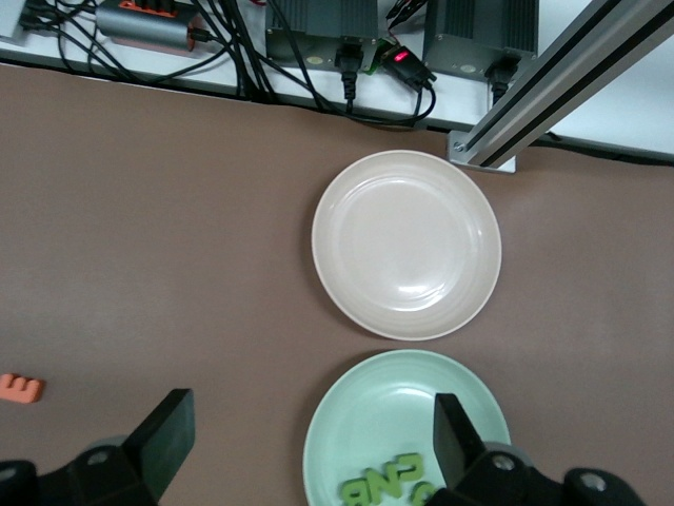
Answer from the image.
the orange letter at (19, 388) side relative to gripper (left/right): left
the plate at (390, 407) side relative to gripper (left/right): right
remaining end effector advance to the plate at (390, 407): 0.228 metres
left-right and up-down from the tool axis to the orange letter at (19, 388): 0.274 metres to the left; 0.070 metres down
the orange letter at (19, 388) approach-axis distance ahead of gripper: 0.188 metres
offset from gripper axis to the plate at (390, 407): 0.059 metres to the right; 0.105 metres down
